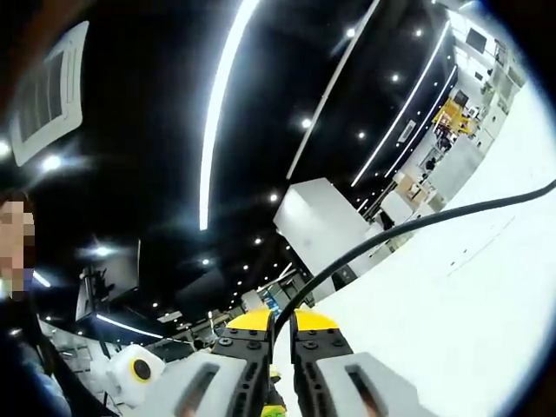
1. Say the depth of the spot at pixel [242, 216].
A: 23.9ft
B: 11.9ft
C: 48.0ft
B
2. Camera-wise, the spot at pixel [345, 127] or the spot at pixel [305, 106], which is closer?
A: the spot at pixel [305, 106]
B: the spot at pixel [345, 127]
A
3. The spot at pixel [315, 252] — depth?
A: 16.6ft
B: 6.4ft
C: 10.3ft
D: 4.0ft
C
4. Distance between the spot at pixel [345, 127] and the spot at pixel [289, 161] please
A: 16.9ft
B: 4.7ft
C: 8.9ft
B
5. is the camera less than 4ft away from the spot at pixel [289, 103]
A: No
B: Yes
A
6. Please tell me the depth of the spot at pixel [182, 238] as seen from the camera.
A: 9.9ft
B: 15.9ft
A
7. depth of the spot at pixel [289, 161]
A: 3.0ft
B: 7.0ft
C: 4.6ft
D: 10.6ft
D
8. distance from the spot at pixel [289, 103] to the spot at pixel [182, 238]?
A: 9.5ft
B: 19.7ft
A
